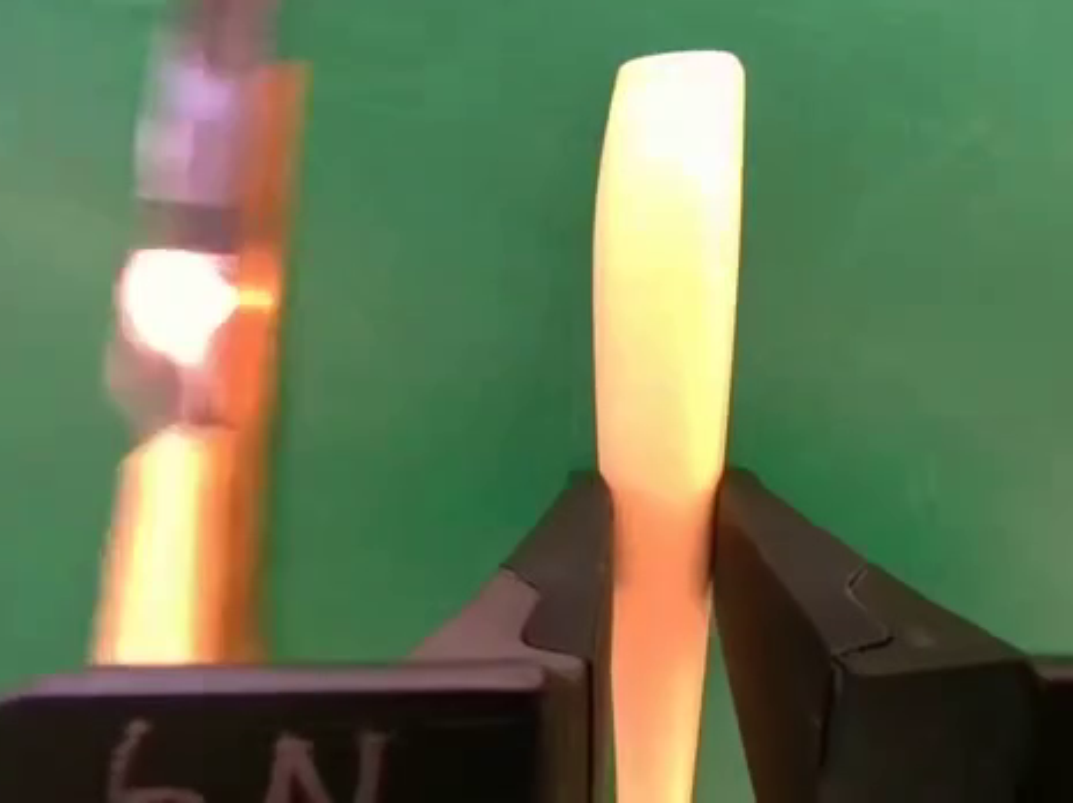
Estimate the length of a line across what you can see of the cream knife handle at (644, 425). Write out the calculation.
Physical span ≈ 1.9 cm
Opposite edges: (595, 424), (727, 428)
Span in pixels = √((727 - 595)² + (428 - 424)²) = 132 px
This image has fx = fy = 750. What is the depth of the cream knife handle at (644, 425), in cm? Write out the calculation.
Depth = focal length × physical span / span in pixels = 750 × 1.9 / 132 = 10.8 cm
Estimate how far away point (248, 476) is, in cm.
13.0
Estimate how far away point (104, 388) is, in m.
0.132
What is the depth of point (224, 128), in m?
0.130
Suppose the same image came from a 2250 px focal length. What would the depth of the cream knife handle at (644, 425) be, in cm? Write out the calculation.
Depth = focal length × physical span / span in pixels = 2250 × 1.9 / 132 = 32.4 cm
